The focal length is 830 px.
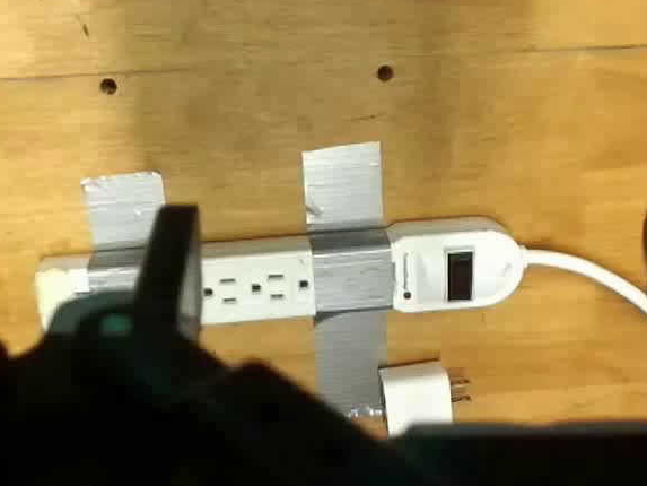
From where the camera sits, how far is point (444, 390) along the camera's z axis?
530 mm

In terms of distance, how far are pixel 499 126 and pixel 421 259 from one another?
3.67 inches

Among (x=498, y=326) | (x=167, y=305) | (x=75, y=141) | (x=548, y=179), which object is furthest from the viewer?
(x=498, y=326)

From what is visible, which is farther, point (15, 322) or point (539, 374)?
point (539, 374)

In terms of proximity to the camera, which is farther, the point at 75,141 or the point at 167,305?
the point at 75,141

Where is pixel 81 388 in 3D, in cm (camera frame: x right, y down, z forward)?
(-3.2, 1.9, 11.1)

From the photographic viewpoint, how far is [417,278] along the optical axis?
19.56 inches

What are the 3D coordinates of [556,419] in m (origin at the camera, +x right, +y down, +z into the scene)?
(0.159, 0.120, 0.579)

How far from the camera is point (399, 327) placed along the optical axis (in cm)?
54.3

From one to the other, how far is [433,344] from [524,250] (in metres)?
0.088

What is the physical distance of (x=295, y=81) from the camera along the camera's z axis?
478 millimetres

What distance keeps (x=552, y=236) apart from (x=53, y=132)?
1.025 feet

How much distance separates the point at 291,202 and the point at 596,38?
203 mm

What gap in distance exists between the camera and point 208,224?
0.507m

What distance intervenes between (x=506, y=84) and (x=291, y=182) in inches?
5.51

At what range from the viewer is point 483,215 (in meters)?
0.519

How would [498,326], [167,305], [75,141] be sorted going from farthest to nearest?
[498,326] → [75,141] → [167,305]

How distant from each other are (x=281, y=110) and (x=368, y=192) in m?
0.074

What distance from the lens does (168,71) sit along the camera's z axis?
47.0 centimetres

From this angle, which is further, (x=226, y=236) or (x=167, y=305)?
(x=226, y=236)

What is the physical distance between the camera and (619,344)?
0.559m

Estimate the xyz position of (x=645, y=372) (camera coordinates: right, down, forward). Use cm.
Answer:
(21.6, 8.6, 56.9)

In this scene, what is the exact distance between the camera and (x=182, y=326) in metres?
0.124
